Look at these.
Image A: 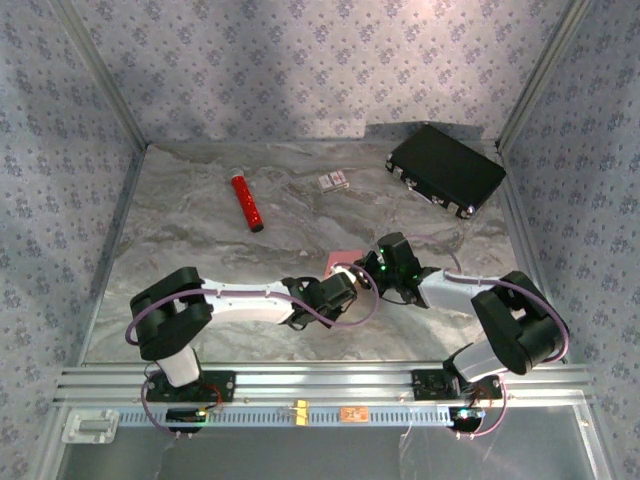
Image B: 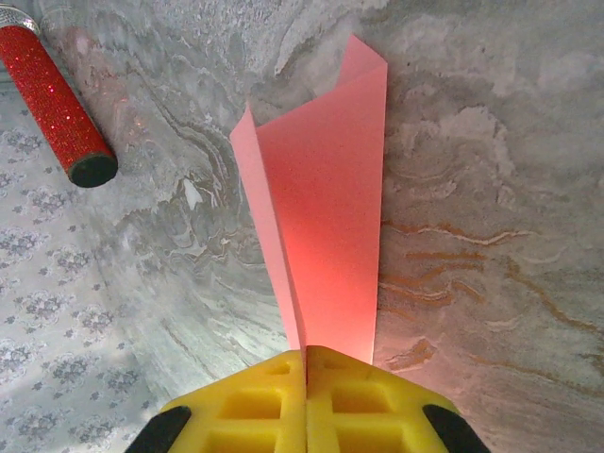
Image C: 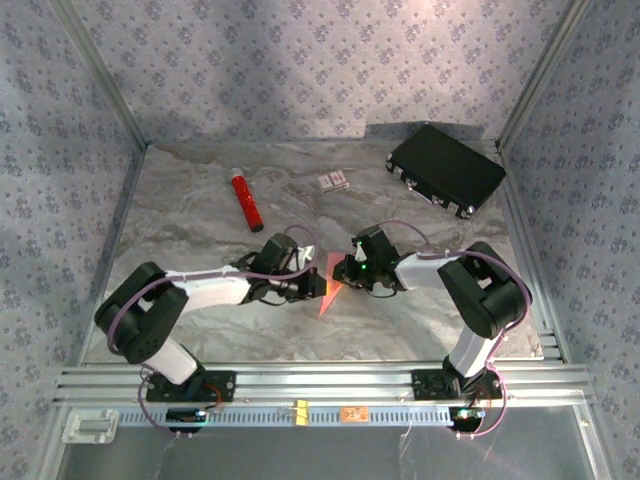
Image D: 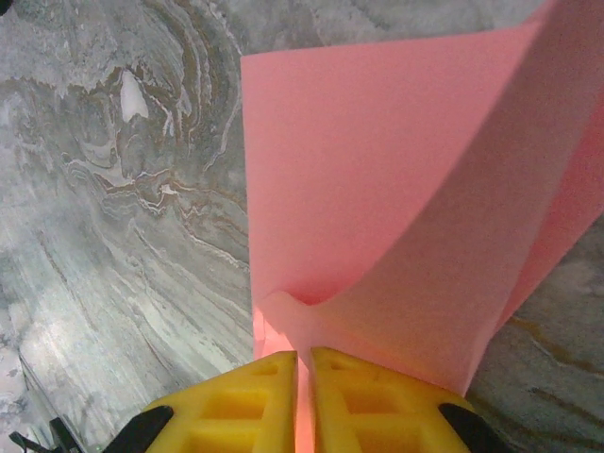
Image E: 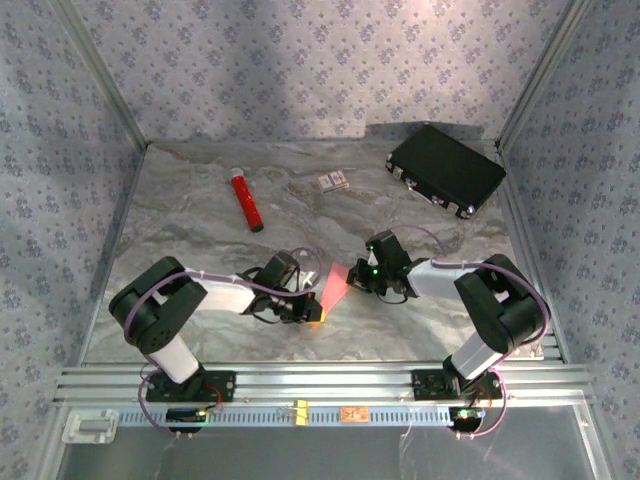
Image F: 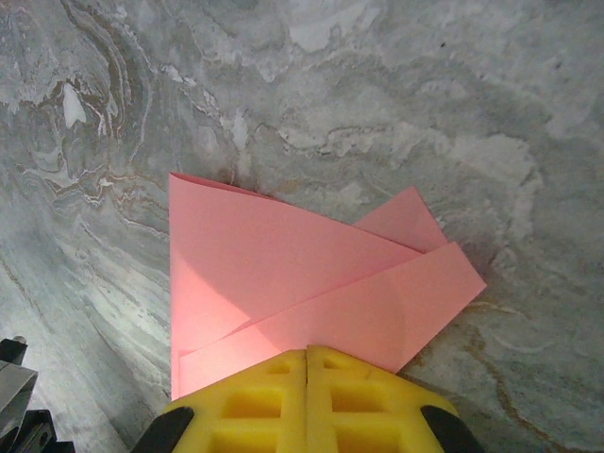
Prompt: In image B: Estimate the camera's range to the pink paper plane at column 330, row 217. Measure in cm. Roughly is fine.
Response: 12 centimetres.

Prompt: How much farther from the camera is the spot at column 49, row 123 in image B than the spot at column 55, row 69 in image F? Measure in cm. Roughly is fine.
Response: 15 centimetres.

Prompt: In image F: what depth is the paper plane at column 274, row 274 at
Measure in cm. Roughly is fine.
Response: 9 centimetres.

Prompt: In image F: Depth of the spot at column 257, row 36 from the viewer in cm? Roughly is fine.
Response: 9 centimetres.

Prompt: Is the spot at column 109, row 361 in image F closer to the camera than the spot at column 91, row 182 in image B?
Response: Yep.

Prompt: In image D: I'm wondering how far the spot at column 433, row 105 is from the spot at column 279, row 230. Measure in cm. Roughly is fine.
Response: 5 centimetres.

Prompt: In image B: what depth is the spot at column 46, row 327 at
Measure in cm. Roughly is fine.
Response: 61 centimetres.

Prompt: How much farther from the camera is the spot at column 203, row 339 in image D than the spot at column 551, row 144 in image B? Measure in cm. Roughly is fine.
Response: 7 centimetres.

